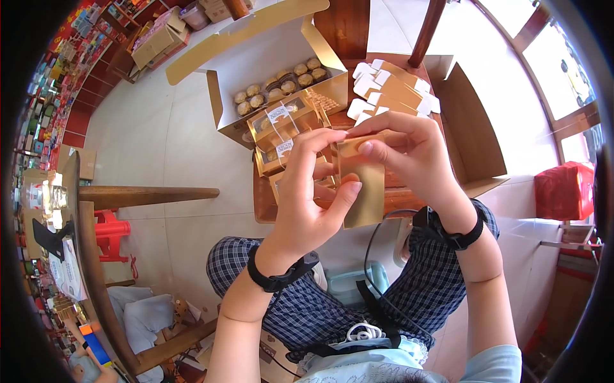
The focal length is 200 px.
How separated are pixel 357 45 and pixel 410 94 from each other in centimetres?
16.4

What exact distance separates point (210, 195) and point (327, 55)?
825 millimetres

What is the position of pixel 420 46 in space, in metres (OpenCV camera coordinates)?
(0.254, -0.337, 0.299)

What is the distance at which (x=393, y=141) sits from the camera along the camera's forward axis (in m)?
0.191

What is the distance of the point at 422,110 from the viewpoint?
13.75 inches

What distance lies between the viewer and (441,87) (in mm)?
671

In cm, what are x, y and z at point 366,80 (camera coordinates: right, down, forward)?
(12.5, -24.9, 36.5)

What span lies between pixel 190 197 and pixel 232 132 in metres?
0.582

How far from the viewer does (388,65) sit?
0.360 meters

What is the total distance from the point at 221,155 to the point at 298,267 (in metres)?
0.842

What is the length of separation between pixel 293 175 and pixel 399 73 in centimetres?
38.8

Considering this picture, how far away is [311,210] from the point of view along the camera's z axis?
0.174 m

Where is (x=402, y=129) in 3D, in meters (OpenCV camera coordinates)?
(0.080, -0.056, 0.149)

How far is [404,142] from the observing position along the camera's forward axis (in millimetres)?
188

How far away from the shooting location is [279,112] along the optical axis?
0.832 ft

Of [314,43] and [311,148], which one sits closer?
[311,148]

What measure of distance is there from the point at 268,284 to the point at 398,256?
23.85 inches

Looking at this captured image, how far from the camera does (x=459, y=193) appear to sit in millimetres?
152

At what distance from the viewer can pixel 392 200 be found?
1.201 feet
